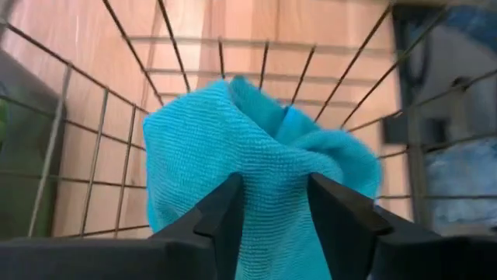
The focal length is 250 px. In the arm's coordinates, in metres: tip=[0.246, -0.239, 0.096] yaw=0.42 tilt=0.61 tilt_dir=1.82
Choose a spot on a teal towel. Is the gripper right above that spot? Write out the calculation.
Teal towel: pixel (223, 131)
Spot straight below the gripper: (273, 186)
Error right in the picture ≈ -0.022 m
Error up in the picture ≈ 0.023 m
Picture right, in the arm's axes = (cos(yaw), sin(yaw)) = (cos(0.42), sin(0.42)) = (0.913, 0.408)
Picture up, in the arm's axes = (-sin(yaw), cos(yaw)) = (-0.408, 0.913)
Move = error right · picture right + error up · picture up = -0.022 · (0.913, 0.408) + 0.023 · (-0.408, 0.913) = (-0.029, 0.012) m
Target = tip + move = (0.246, -0.239) + (-0.029, 0.012) = (0.217, -0.227) m
Length of the move = √((-0.029)² + 0.012²) = 0.031 m
Lined up (within 0.02 m)? 0.031 ≥ 0.02, so no
